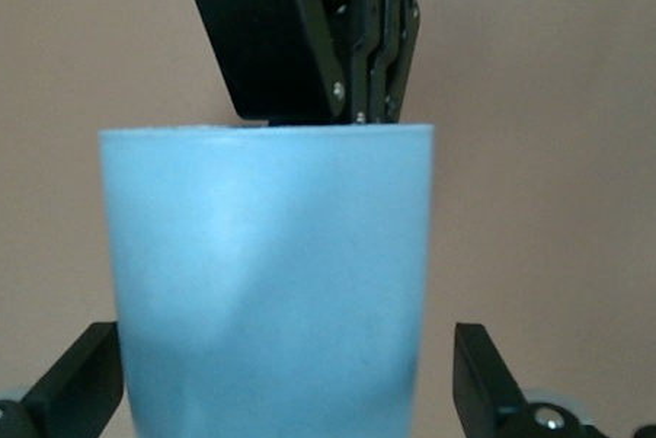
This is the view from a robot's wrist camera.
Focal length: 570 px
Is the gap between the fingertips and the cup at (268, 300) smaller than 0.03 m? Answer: no
